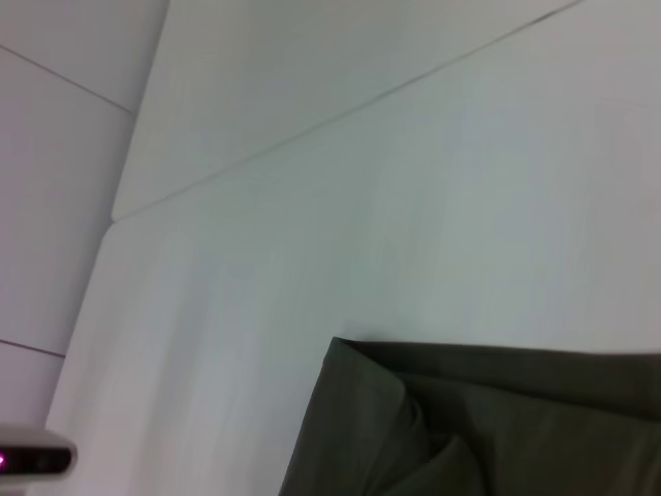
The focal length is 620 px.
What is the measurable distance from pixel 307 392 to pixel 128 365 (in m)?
0.34

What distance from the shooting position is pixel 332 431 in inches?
16.14

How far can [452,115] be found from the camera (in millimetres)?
428

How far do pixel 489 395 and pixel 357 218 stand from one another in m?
0.18

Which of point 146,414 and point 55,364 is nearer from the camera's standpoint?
point 146,414

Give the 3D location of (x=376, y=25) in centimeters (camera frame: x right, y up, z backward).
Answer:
(3.4, 19.4, -54.4)

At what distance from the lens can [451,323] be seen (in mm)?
364

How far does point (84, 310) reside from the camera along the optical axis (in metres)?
0.89

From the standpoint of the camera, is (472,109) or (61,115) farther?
(61,115)

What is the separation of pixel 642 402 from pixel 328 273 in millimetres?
248

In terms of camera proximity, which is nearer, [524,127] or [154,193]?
[524,127]

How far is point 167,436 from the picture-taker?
578 mm

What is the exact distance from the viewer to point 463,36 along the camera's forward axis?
1.471 feet

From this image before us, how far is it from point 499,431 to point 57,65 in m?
0.90

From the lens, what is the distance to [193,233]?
686 mm

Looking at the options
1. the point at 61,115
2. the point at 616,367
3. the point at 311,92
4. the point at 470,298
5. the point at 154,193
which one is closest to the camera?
the point at 616,367

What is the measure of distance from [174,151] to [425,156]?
0.48m

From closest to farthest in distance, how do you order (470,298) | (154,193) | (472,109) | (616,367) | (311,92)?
(616,367)
(470,298)
(472,109)
(311,92)
(154,193)

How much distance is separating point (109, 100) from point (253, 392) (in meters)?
0.69

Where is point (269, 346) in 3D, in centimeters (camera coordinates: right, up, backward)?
(-5.4, -7.7, -49.7)

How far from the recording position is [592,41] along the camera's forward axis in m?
0.36

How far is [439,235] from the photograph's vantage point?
396mm

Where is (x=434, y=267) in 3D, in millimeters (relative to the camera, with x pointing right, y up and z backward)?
(61, -11, -391)
